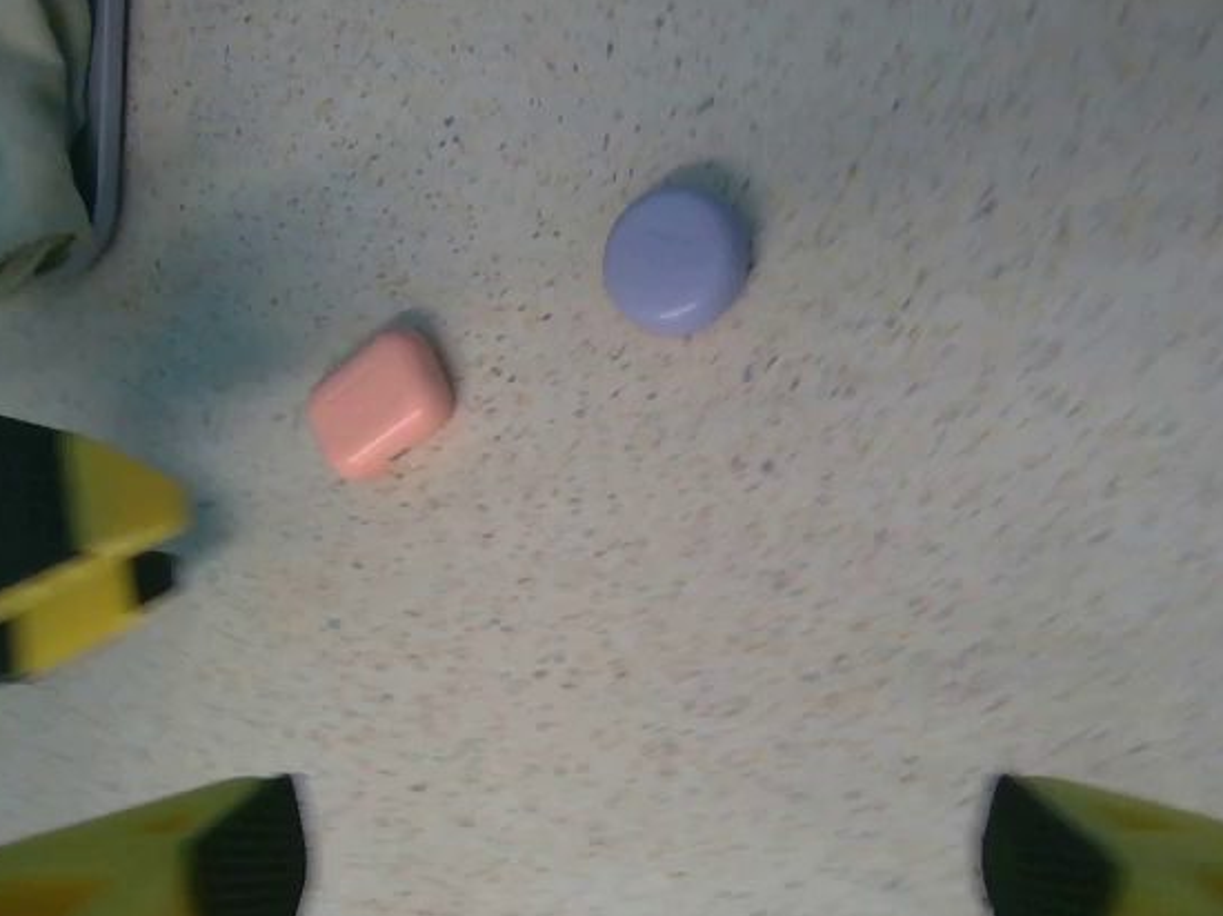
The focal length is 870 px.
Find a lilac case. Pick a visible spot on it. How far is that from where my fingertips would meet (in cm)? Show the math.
Where the fingertips would meet: pixel (640, 821), depth ≈ 9.3 cm
Lilac case: pixel (677, 256), depth ≈ 27.9 cm
Forward = object depth − fingertip depth = 27.9 − 9.3 = 18.6 cm
Right of the fingertips ≈ 1.4 cm
Down from the fingertips ≈ -11.2 cm
Straight-line distance = √(forward² + right² + down²) = √(18.6² + 1.4² + (-11.2)²) = 21.8 cm
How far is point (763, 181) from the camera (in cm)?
29.1
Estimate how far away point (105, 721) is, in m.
0.407
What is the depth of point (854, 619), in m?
0.270
